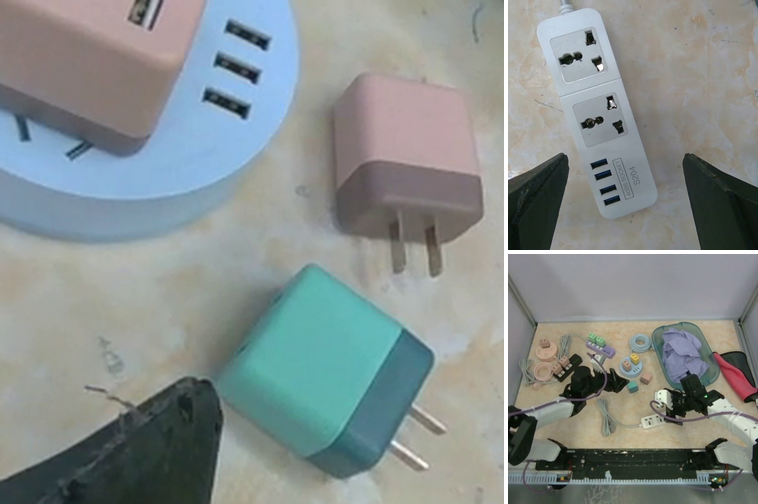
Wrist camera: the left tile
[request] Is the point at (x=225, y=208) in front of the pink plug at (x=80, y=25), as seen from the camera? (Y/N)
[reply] N.
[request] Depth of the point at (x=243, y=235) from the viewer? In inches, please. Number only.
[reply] 10.8
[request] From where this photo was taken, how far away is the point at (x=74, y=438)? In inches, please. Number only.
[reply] 9.4
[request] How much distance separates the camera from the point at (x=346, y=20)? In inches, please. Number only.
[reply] 12.4
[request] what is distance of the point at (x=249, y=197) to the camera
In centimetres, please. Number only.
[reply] 27.8
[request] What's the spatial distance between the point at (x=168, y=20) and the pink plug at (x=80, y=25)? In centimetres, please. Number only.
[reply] 1.8
